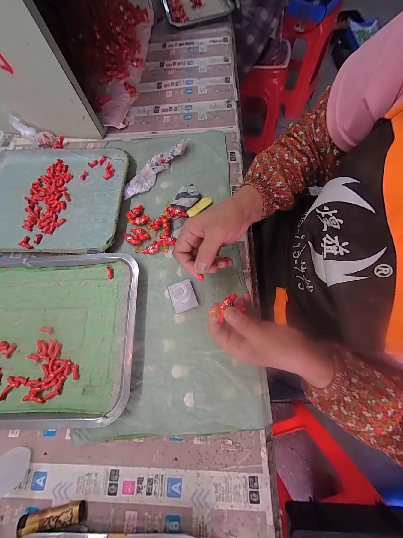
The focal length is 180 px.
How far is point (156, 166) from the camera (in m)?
0.381
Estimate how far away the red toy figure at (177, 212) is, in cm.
36.0
